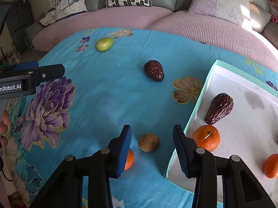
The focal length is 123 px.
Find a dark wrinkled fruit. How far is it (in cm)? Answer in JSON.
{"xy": [154, 70], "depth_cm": 21.5}
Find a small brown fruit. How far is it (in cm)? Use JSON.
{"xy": [148, 142], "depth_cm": 13.9}
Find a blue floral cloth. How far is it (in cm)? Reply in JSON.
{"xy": [104, 87], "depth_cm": 21.9}
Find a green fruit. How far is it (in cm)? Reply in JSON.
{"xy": [104, 44], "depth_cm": 29.2}
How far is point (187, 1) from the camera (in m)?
0.658
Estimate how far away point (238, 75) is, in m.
0.204
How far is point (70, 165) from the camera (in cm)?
5.7
